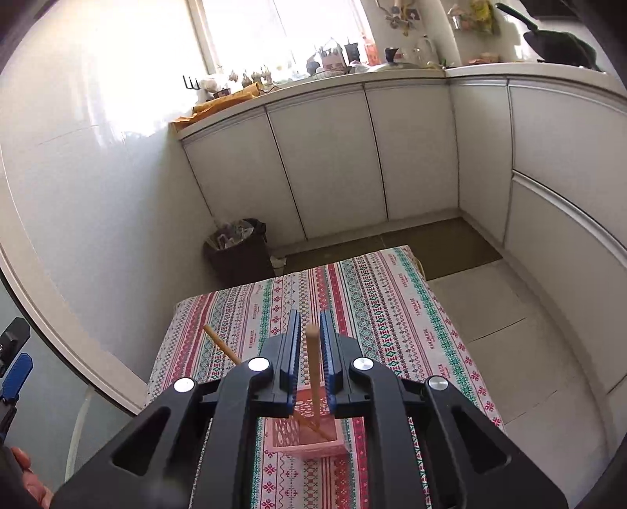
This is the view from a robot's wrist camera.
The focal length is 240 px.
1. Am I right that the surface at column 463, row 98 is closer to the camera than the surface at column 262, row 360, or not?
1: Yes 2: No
2
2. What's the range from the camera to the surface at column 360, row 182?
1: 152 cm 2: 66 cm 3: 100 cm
3
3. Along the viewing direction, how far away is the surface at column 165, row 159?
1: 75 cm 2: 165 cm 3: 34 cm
1
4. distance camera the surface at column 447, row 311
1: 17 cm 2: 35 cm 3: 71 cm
3
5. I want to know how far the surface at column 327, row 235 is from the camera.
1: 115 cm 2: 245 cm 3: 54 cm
1
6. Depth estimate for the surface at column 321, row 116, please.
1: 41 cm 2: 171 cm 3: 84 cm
3
